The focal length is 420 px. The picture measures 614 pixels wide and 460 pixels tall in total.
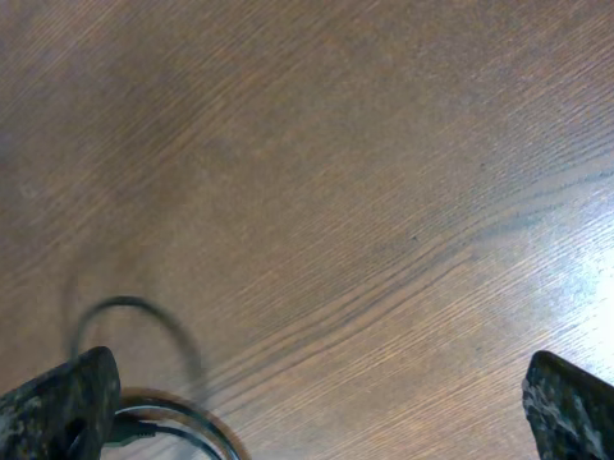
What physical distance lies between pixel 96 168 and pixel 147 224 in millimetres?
55

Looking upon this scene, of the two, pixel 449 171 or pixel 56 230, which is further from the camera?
pixel 56 230

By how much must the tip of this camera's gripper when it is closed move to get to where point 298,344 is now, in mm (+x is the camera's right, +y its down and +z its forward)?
(-8, 48, 206)

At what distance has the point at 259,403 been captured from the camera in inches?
12.37

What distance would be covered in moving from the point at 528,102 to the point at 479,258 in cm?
10.3

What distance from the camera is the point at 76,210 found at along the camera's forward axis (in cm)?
31.3

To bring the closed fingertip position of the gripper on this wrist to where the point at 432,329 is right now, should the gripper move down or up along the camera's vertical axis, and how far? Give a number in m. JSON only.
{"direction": "down", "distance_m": 0.034}

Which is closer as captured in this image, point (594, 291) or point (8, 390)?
point (594, 291)

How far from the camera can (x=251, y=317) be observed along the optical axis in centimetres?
30.4

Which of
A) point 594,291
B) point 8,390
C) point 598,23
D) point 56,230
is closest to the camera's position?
point 598,23

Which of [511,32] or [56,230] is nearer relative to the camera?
[511,32]

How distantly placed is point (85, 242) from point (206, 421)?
0.543 feet

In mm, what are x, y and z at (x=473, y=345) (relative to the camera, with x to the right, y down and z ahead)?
(115, 79, 281)

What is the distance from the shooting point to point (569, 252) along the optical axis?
26.1 centimetres

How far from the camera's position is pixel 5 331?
34.1 cm

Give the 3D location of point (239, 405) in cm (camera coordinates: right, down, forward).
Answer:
(-5.1, 13.4, 31.7)

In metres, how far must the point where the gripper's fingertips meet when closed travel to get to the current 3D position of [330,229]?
0.193

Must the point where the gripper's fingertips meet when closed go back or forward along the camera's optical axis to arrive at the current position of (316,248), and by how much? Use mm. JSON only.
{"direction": "forward", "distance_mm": 193}

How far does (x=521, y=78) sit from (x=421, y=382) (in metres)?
0.212

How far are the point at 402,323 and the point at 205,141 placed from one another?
18.6 cm

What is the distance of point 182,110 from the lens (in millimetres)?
288

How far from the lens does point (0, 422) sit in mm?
64

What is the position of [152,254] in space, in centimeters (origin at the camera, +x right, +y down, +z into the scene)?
(-11.3, 1.8, 30.9)

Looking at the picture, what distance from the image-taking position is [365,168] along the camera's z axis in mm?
274

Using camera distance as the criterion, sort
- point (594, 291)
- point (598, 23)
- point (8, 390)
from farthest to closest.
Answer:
point (8, 390), point (594, 291), point (598, 23)

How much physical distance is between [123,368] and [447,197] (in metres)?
0.275

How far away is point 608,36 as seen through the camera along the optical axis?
9.38 inches
